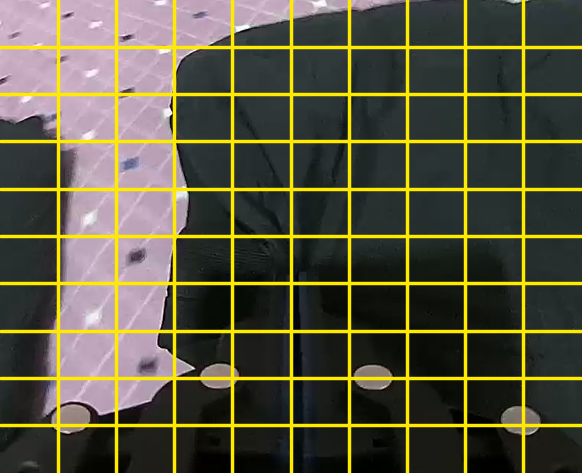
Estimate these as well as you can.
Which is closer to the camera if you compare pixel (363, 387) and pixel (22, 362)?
Of pixel (363, 387) and pixel (22, 362), the camera is closer to pixel (363, 387).
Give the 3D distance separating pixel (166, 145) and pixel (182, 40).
A straight line from pixel (166, 145) to pixel (182, 40) would be 6.8 cm long.
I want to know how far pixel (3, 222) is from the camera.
The range from the camera to pixel (3, 222) is 18.1 cm.
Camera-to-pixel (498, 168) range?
Judging by eye, pixel (498, 168) is 15.7 cm from the camera.
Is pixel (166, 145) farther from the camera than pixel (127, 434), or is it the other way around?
Of pixel (166, 145) and pixel (127, 434), the more distant from the viewpoint is pixel (166, 145).
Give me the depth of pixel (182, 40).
The distance between the lens and pixel (182, 40) is 22.6 cm.
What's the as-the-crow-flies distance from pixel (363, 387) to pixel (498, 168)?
Measured point to point, pixel (363, 387) and pixel (498, 168) are 11.1 cm apart.
